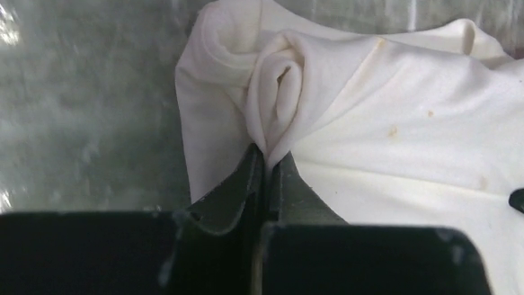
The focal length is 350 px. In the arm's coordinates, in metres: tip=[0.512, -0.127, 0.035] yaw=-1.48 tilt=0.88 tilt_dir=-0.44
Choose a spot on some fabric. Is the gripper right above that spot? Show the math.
Fabric: pixel (418, 128)
Spot straight below the gripper: (256, 145)
Gap right in the image ≈ 0.090 m
Gap up in the image ≈ 0.003 m
Image right, in the arm's axes = (cos(yaw), sin(yaw)) = (cos(-1.48), sin(-1.48)) = (0.091, -0.996)
Image up, in the arm's axes = (-sin(yaw), cos(yaw)) = (0.996, 0.091)
Move = gap right · image right + gap up · image up = 0.090 · (0.091, -0.996) + 0.003 · (0.996, 0.091) = (0.011, -0.089) m
Target = tip + move = (0.512, -0.127) + (0.011, -0.089) = (0.523, -0.216) m
Distance to move = √(0.011² + (-0.089)²) = 0.090 m
Lined up (within 0.02 m)? 0.090 ≥ 0.02, so no
